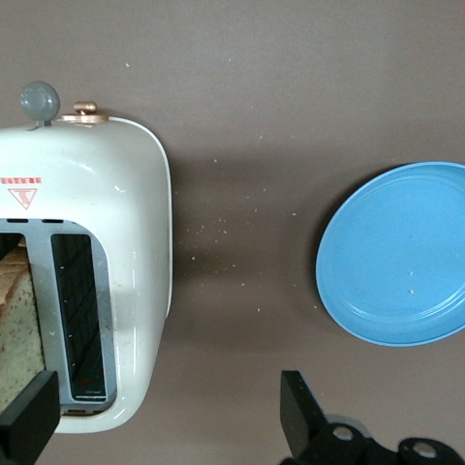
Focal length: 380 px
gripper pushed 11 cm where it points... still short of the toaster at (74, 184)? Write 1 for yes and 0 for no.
0

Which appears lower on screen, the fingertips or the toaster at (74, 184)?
the fingertips

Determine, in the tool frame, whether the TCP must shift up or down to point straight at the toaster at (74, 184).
up

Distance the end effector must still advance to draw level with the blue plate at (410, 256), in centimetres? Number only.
23

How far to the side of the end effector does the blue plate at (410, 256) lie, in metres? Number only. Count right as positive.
0.24

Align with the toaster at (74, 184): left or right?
left

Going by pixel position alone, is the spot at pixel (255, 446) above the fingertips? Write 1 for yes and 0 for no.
0

